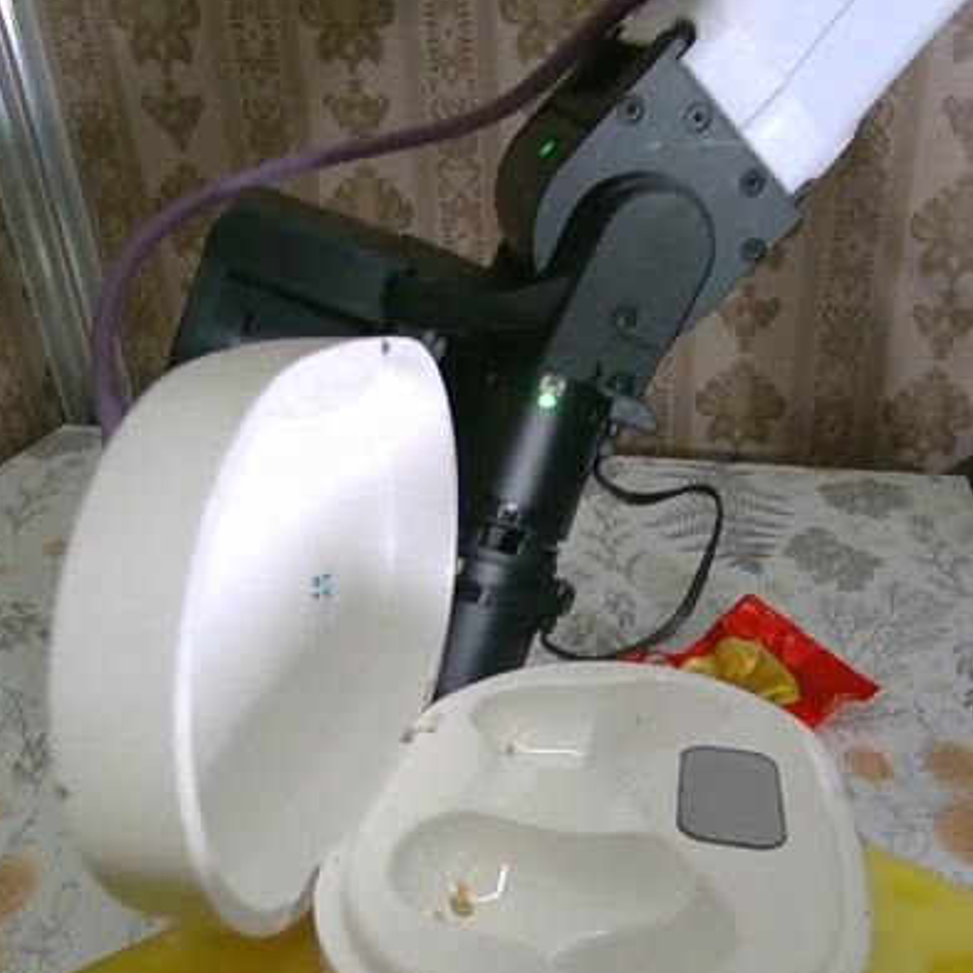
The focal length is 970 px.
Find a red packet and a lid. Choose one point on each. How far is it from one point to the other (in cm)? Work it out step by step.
Red packet: at (828, 684), depth: about 45.6 cm
Lid: at (256, 602), depth: about 7.1 cm
Difference across the image: about 15.0 cm
Depth difference = 45.6 - 7.1 = 38.5 cm
Total distance = sqrt(difference across the image^2 + depth difference^2) = sqrt(15.0^2 + 38.5^2) = 41.3 cm
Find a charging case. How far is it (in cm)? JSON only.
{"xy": [580, 887], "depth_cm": 6.8}
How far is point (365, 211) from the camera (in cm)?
71.4
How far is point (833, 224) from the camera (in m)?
0.663
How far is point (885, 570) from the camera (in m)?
0.571
